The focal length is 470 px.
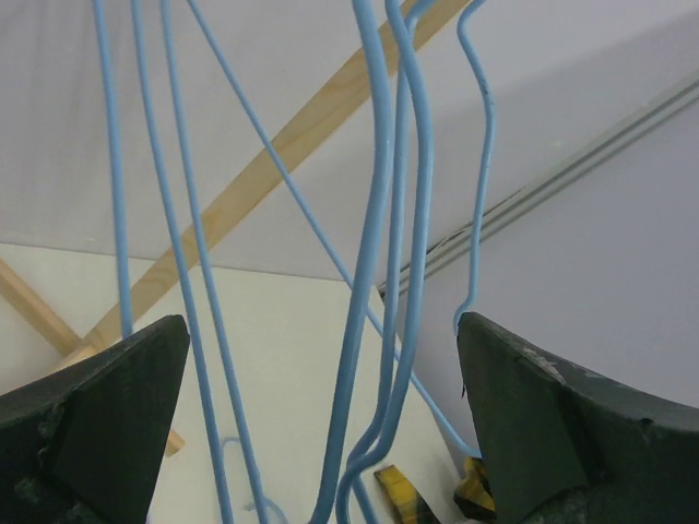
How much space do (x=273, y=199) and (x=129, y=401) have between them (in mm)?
512

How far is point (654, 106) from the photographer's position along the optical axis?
752 millimetres

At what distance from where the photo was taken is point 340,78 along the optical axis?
276mm

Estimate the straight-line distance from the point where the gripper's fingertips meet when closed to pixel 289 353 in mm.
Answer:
562

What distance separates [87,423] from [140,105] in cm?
38.4

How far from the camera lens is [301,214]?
661 mm

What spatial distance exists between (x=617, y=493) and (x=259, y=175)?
281 mm

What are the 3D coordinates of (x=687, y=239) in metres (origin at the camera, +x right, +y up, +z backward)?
(0.502, 0.033, -0.721)

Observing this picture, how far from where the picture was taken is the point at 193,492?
1.566 feet

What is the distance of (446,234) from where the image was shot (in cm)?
91.4

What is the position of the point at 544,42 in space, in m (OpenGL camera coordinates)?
(0.221, 0.251, -0.546)

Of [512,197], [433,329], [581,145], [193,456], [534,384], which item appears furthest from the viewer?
[433,329]

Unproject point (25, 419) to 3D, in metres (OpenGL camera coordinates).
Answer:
(-0.049, -0.024, -0.068)

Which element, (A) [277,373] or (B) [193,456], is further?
(A) [277,373]

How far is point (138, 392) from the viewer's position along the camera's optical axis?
0.349ft

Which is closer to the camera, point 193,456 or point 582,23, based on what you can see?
point 193,456

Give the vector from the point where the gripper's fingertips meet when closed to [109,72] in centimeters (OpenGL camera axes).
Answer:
(-18.3, 17.0, -21.7)

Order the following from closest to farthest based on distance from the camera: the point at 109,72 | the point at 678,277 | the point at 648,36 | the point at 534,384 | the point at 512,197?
the point at 534,384
the point at 109,72
the point at 648,36
the point at 678,277
the point at 512,197

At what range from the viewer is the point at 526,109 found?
651mm

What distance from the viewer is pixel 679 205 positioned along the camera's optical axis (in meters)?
0.731

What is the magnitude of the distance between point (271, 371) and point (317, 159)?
29.5cm

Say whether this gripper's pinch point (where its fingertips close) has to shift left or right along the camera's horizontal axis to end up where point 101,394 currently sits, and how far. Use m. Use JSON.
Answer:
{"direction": "left", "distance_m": 0.039}

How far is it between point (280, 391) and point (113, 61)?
1.461 feet

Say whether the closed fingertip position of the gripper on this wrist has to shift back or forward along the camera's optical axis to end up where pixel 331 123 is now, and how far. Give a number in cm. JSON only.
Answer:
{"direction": "forward", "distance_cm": 14.1}

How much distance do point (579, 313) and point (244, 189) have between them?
0.671 metres

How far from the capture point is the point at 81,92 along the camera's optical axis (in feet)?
1.214

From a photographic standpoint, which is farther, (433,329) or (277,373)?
(433,329)
